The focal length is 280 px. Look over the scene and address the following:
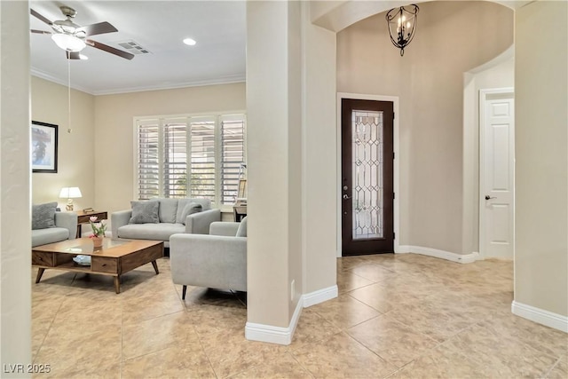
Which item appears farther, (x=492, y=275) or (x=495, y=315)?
(x=492, y=275)

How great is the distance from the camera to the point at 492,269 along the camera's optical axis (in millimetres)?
3676

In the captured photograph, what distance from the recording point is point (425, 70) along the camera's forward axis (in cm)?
422

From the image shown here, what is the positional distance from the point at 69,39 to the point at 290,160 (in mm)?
2798

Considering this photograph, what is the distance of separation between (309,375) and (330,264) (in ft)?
4.06

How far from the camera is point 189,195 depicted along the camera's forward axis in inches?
220

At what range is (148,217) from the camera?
490cm

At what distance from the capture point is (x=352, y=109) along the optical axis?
13.9 ft

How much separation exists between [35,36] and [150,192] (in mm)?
2956

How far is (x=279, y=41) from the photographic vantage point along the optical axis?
79.4 inches

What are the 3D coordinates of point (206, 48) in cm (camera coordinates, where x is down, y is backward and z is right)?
(-203, -409, -112)

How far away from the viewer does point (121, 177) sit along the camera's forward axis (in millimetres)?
5945

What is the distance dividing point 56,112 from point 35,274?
3129 millimetres

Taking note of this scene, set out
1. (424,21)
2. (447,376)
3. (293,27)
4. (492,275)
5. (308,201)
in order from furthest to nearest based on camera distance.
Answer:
1. (424,21)
2. (492,275)
3. (308,201)
4. (293,27)
5. (447,376)

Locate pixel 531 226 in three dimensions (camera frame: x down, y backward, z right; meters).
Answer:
(0.31, -2.37, 2.06)

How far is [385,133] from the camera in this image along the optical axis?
173 inches

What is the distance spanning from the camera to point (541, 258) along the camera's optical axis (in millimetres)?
2320

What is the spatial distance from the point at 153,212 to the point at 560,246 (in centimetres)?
521

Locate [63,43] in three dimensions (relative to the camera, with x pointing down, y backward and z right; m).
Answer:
(-1.54, -2.99, -2.32)

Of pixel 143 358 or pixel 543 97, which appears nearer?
pixel 143 358

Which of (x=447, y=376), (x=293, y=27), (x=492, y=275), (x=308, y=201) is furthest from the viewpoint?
(x=492, y=275)

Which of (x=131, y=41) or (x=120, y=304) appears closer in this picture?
(x=120, y=304)

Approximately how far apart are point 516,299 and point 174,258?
10.1 ft
